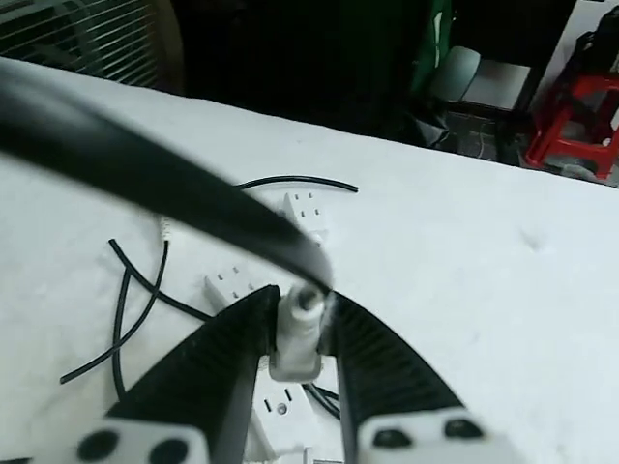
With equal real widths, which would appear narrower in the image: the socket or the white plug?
the socket
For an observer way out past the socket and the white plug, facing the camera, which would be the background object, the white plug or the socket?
the white plug
